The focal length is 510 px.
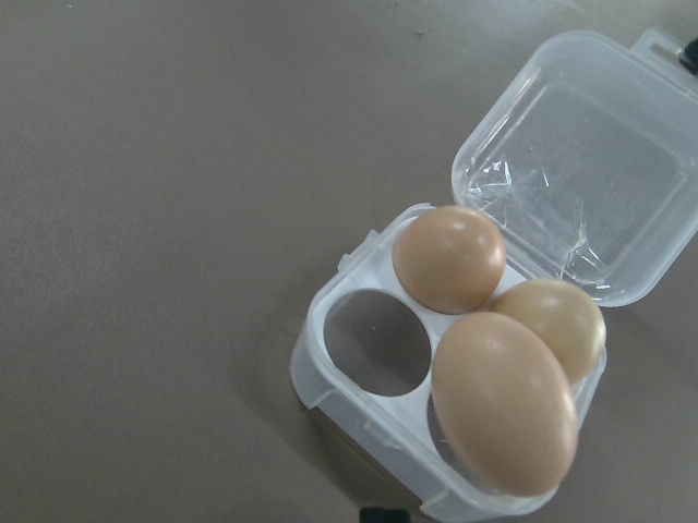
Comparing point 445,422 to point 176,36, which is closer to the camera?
point 445,422

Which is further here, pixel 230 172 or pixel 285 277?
pixel 230 172

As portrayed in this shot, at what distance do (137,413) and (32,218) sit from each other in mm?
92

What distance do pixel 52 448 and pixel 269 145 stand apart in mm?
170

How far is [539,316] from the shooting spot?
0.18 metres

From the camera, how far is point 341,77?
1.056 ft

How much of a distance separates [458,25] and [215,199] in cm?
29.2

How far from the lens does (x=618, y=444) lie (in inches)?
9.02

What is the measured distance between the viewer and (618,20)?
55.5 cm

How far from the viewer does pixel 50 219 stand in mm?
202

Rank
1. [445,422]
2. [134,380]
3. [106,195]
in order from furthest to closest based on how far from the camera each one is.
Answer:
[106,195] > [134,380] > [445,422]

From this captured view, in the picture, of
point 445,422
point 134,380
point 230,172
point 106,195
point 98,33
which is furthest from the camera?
point 98,33

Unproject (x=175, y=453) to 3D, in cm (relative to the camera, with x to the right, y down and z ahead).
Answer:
(-5.8, 6.3, 16.9)

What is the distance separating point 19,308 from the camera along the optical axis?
17.9 centimetres

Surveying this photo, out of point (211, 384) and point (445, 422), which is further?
point (211, 384)

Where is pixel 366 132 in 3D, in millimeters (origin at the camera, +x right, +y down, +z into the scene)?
(10, -78, 298)

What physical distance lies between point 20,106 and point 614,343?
0.31m

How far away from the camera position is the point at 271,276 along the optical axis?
220 mm

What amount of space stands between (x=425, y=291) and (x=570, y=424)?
0.214 feet

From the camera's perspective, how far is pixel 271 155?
26.2 cm

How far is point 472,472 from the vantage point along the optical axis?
15.4 cm

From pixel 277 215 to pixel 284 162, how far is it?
1.42 inches

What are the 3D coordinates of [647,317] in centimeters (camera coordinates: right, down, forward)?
(16.8, 3.0, 28.5)
